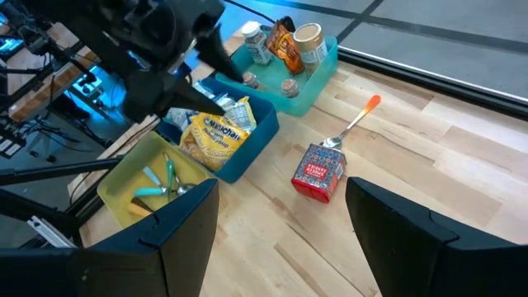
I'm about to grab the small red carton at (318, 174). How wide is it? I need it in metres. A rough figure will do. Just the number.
0.07
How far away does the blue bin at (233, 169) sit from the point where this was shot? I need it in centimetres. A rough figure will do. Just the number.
53
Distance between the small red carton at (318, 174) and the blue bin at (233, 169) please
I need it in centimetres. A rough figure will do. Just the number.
17
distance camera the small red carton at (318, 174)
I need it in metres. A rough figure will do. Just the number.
0.44
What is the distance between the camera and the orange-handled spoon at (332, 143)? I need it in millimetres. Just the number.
503
